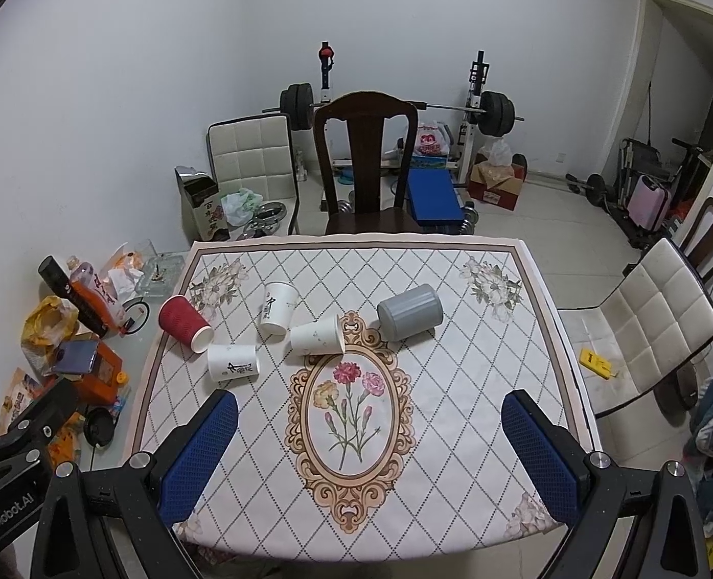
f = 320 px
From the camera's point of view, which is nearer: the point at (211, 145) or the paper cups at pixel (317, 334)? paper cups at pixel (317, 334)
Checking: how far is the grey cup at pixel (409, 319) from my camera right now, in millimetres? 550
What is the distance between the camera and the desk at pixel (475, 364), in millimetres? 558
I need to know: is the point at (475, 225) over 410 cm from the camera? no
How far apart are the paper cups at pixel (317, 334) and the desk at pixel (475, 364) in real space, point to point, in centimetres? 30.1
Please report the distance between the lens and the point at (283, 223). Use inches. 52.6
